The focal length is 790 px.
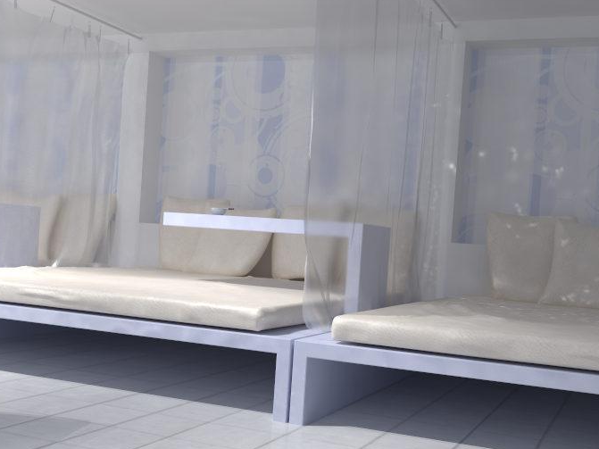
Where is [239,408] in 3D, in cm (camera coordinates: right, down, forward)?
(-23, 70, 300)

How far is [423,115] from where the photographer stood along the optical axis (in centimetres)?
418

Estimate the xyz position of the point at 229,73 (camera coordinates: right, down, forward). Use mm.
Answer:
(-476, -1033, 5525)

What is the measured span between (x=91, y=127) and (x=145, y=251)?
929mm

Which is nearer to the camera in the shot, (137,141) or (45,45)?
(45,45)

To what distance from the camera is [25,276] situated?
3.66 meters

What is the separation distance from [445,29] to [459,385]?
2.14 m

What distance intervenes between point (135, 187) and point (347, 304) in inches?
105

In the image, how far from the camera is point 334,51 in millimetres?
2976

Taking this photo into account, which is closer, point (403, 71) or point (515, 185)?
point (403, 71)

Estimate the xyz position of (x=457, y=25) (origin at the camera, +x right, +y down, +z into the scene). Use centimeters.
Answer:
(93, -117, 468)

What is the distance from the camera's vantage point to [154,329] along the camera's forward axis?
3045mm

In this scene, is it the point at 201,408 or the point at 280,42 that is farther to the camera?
the point at 280,42

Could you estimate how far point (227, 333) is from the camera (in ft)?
9.57

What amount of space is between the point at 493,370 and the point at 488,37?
2646mm

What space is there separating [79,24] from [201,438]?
376 cm

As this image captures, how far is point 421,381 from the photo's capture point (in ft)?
12.6

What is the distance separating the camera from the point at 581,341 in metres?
2.44

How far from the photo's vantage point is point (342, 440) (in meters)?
2.60

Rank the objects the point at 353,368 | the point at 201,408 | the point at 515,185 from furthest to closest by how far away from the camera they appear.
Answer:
the point at 515,185, the point at 353,368, the point at 201,408

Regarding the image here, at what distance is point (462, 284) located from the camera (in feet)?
15.1

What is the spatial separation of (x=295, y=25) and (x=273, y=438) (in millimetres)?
3160

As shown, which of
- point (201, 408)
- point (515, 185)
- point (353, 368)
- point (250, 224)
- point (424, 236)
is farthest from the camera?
point (515, 185)
